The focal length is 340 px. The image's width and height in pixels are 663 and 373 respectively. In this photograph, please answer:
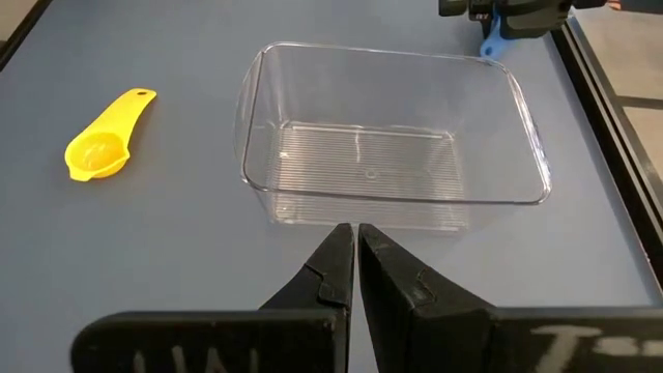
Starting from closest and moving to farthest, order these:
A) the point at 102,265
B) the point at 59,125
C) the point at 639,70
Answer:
the point at 102,265, the point at 59,125, the point at 639,70

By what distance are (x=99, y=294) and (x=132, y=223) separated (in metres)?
0.068

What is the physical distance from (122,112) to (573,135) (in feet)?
1.770

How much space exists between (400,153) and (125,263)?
11.80 inches

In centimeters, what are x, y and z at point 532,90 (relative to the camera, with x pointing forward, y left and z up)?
(45.9, -27.9, 12.8)

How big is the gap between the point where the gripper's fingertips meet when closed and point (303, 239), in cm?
22.3

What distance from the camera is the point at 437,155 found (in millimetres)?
393

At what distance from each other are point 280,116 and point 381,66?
0.132m

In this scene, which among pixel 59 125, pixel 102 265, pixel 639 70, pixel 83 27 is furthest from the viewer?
pixel 639 70

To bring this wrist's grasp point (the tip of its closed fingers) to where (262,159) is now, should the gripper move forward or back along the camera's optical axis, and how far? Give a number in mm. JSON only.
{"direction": "forward", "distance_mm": 229}

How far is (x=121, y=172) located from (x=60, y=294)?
0.126m

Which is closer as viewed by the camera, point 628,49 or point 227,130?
point 227,130

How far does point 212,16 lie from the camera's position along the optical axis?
1.642ft

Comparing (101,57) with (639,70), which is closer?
(101,57)

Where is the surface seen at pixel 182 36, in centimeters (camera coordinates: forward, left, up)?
(47.0, 20.5, 20.6)

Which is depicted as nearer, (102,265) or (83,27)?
(102,265)

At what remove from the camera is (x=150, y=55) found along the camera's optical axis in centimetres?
44.6

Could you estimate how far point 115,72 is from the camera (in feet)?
1.407

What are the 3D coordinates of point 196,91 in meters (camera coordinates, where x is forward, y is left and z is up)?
(0.419, 0.165, 0.115)

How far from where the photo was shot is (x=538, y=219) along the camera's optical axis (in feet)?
1.174

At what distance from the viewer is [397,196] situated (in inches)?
14.21

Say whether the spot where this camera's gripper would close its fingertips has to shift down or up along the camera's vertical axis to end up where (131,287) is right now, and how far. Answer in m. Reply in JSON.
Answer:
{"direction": "down", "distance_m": 0.072}

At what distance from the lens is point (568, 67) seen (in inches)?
19.31

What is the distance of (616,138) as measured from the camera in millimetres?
415

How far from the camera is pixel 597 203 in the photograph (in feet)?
1.217

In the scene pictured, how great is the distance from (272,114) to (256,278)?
7.44 inches

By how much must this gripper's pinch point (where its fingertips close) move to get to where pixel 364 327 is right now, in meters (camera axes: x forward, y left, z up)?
(0.183, -0.020, -0.106)
